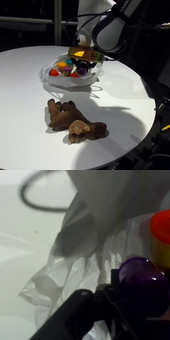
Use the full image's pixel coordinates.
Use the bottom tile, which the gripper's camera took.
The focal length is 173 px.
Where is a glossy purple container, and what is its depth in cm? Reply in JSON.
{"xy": [146, 288], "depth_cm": 13.9}
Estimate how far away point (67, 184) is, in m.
0.168
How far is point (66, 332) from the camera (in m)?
0.085
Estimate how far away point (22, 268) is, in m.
0.231
